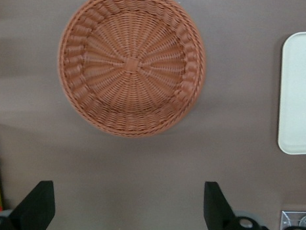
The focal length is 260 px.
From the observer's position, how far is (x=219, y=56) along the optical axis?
0.536 metres

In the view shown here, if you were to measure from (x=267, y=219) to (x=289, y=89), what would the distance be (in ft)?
1.051

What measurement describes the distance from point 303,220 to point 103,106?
1.791 ft

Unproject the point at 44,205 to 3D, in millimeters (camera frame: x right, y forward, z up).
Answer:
(-58, 136, -48)

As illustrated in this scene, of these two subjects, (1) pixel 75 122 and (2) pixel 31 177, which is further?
(2) pixel 31 177

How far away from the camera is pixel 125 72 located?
542 mm

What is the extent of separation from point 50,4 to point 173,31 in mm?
266

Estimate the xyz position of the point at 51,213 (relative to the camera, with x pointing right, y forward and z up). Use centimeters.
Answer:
(-5.8, 14.6, -5.6)

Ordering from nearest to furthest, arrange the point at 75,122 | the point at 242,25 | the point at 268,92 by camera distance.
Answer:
the point at 242,25, the point at 268,92, the point at 75,122

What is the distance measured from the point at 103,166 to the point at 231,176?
1.002 feet

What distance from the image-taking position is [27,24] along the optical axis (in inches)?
21.15

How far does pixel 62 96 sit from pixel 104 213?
30.8cm

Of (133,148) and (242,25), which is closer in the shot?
(242,25)

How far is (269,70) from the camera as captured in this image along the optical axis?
21.21 inches

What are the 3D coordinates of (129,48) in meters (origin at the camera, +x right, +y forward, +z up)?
(-0.049, 0.529, 0.139)

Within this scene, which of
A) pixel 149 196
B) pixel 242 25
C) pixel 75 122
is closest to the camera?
pixel 242 25

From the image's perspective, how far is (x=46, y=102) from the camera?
58.1 cm

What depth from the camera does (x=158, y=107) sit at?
55.4 cm

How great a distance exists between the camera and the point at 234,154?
59.1 centimetres

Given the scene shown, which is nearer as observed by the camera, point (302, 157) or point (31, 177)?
point (302, 157)

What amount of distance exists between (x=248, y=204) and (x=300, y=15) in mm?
438

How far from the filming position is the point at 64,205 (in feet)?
2.126

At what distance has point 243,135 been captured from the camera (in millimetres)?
578
